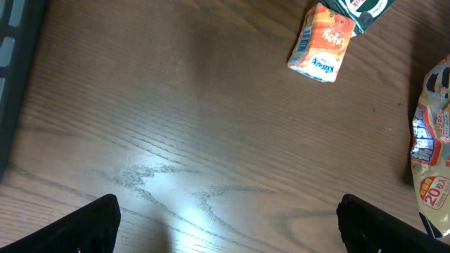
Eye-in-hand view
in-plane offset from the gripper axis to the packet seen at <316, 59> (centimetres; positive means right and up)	(10.0, 2.9)
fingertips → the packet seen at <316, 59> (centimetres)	21.5
